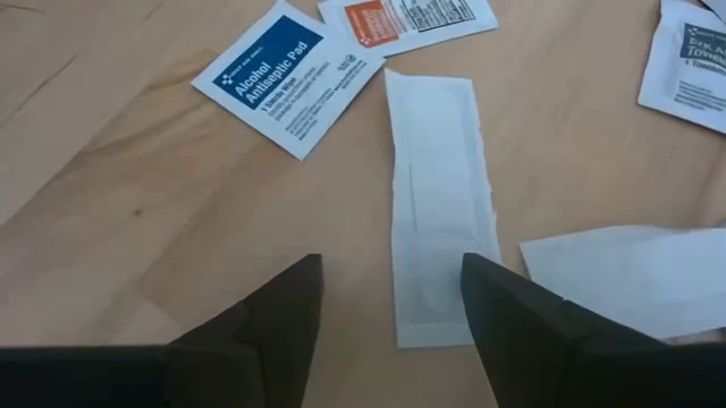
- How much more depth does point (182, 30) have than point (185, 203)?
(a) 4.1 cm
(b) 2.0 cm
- (b)
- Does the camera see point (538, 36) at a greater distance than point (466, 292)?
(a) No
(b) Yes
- (b)
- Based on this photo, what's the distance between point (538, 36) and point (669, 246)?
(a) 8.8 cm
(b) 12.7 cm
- (a)
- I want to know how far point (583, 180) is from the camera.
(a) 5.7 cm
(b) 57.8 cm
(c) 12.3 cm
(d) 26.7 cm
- (c)
